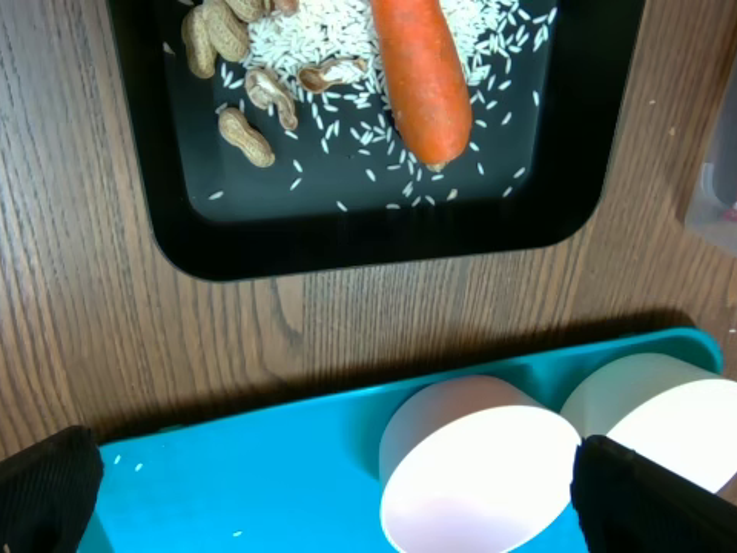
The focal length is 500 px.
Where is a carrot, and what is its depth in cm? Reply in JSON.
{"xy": [423, 69], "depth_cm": 18.6}
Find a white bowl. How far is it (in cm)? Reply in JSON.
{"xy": [676, 412], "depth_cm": 28.0}
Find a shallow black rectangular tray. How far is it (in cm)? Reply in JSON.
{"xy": [269, 235], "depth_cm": 22.7}
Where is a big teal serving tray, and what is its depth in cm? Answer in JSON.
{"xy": [255, 481], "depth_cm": 30.1}
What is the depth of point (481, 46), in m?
0.21
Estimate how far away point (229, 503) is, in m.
0.30
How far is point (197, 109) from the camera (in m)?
0.20
